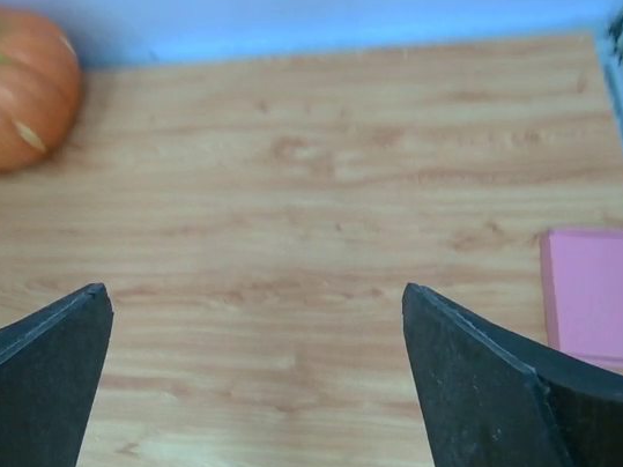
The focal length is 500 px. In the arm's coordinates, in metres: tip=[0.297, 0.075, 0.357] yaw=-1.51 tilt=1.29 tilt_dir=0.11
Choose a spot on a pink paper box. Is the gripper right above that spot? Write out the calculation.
Pink paper box: at (599, 288)
Going straight down, the gripper lands at: (315, 404)
Offset right in the image ≈ 0.266 m
Offset up in the image ≈ 0.095 m
Image right, in the arm's axes = (cos(yaw), sin(yaw)) = (cos(-1.51), sin(-1.51)) = (0.061, -0.998)
Image up, in the arm's axes = (-sin(yaw), cos(yaw)) = (0.998, 0.061)
Move = offset right × image right + offset up × image up = 0.266 × (0.061, -0.998) + 0.095 × (0.998, 0.061) = (0.111, -0.260) m
Goal = tip + move = (0.297, 0.075) + (0.111, -0.260) = (0.408, -0.185) m
Length of the move = √(0.111² + (-0.260)²) = 0.283 m
Lined up (within 0.02 m)? 0.283 ≥ 0.02, so no
